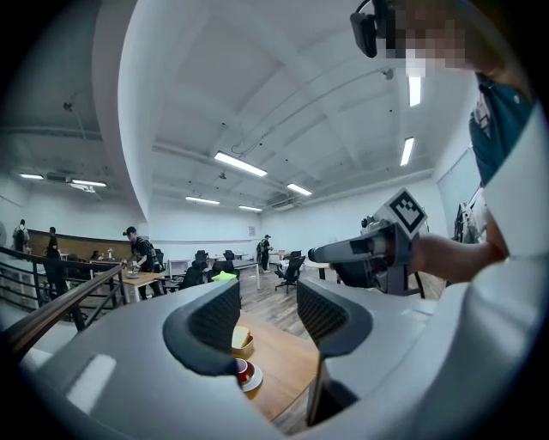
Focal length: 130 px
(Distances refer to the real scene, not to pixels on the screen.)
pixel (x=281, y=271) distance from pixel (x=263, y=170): 2.63 m
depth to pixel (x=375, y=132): 2.55 m
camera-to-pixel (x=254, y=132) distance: 2.62 m
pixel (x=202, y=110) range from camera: 1.84 m
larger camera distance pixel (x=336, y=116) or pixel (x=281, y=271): pixel (x=281, y=271)
